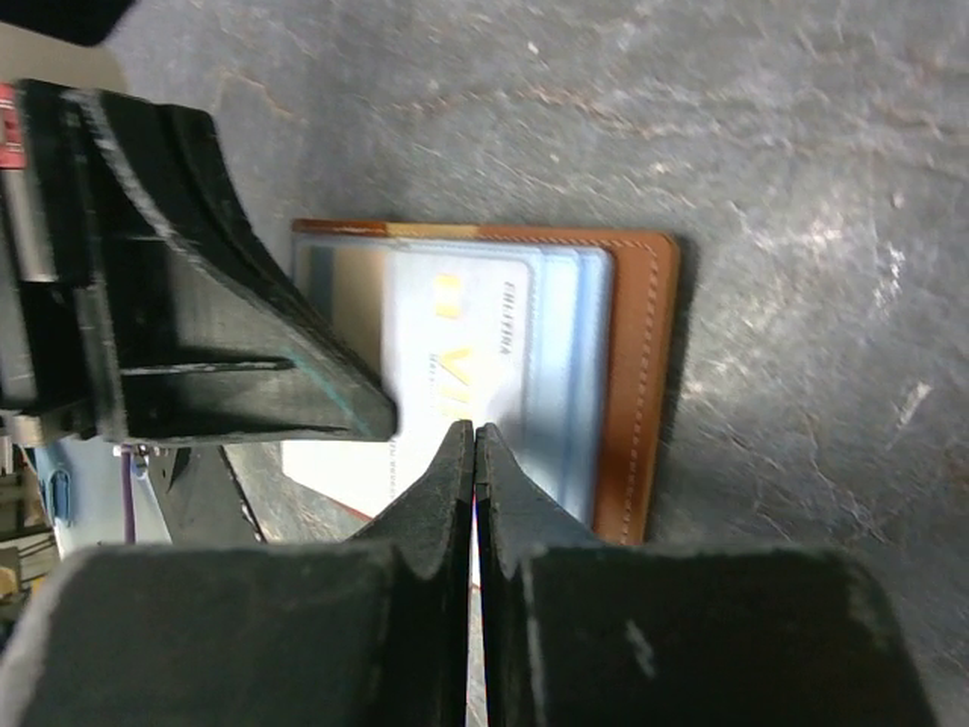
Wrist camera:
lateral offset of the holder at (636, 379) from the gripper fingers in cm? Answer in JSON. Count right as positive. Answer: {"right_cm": 3.5}
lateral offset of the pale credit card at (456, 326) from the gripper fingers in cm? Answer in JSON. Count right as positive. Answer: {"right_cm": -0.4}
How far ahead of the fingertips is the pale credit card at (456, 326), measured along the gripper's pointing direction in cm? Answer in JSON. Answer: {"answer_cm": 3.0}
